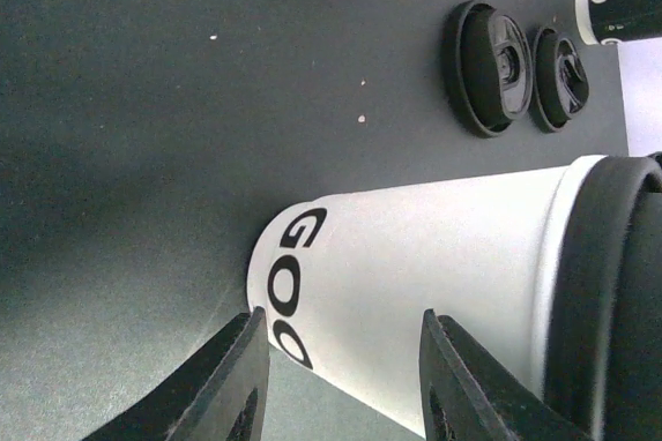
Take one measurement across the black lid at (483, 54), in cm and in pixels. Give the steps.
Actual span ≈ 8.6 cm
Endpoints: (472, 0), (501, 132)
Span in the image = √((501 − 472)² + (132 − 0)²) = 135 px
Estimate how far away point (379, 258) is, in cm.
11.5
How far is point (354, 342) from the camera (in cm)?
11.6
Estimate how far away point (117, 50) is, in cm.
13.5
